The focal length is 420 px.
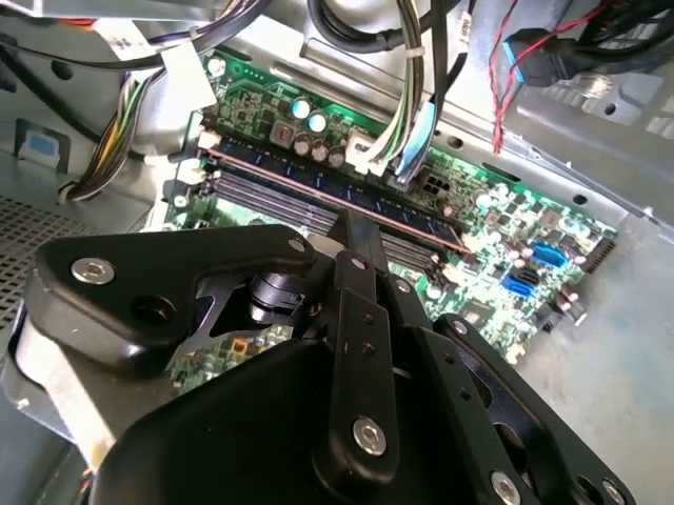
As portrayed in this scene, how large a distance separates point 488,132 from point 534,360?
15.5cm

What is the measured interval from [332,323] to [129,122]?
0.168 metres

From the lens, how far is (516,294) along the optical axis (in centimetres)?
25.9

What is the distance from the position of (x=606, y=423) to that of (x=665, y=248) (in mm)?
97

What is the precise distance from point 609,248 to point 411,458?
228mm

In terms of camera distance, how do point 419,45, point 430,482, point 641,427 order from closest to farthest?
point 430,482
point 419,45
point 641,427

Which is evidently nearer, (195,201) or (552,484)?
(552,484)

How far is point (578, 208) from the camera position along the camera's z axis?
9.46 inches

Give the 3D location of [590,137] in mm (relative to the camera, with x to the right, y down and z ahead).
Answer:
(93, -42, 151)

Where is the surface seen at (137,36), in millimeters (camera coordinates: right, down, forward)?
(-78, -85, 162)

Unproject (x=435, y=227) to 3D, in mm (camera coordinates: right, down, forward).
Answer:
(52, -12, 217)

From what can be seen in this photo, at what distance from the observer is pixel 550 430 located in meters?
0.088

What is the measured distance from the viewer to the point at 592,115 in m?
0.153

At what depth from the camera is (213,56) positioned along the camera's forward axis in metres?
0.192

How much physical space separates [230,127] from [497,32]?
0.452 ft

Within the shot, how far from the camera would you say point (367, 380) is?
0.073 meters

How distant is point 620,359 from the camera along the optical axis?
21.9cm

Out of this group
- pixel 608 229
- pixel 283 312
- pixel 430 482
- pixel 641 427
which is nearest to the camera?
pixel 430 482

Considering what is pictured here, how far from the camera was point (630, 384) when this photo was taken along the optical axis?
21.0cm

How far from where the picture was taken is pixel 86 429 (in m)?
0.061

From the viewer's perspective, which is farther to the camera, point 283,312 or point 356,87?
point 356,87

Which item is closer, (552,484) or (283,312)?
(552,484)

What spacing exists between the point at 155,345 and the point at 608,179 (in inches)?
5.70
